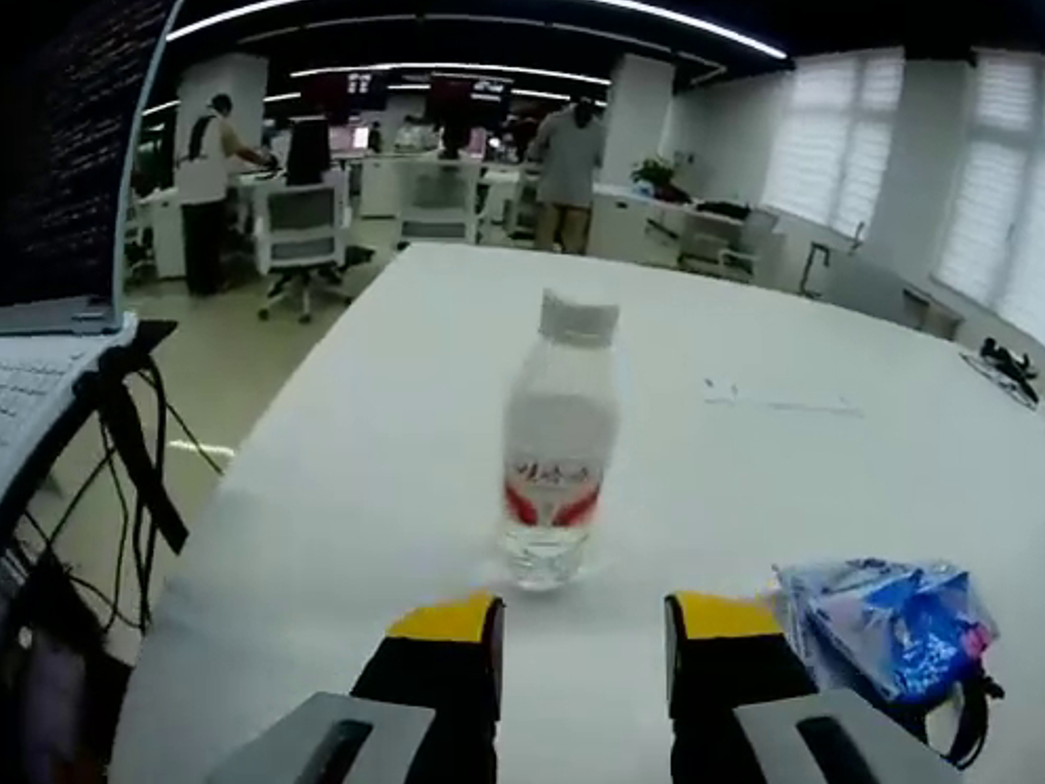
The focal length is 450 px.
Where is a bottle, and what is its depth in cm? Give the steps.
Location: (562, 400)
Edges: (505, 432), (609, 455)
Apparent size = √((609 − 505)² + (455 − 432)²) = 107 px
Actual size ≈ 5.0 cm
Depth = focal length × actual size ÷ apparent size = 450 × 5.0 ÷ 107 = 21.0 cm
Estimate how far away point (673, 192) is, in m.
3.29
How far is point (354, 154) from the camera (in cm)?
257.9
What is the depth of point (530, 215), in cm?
277.3
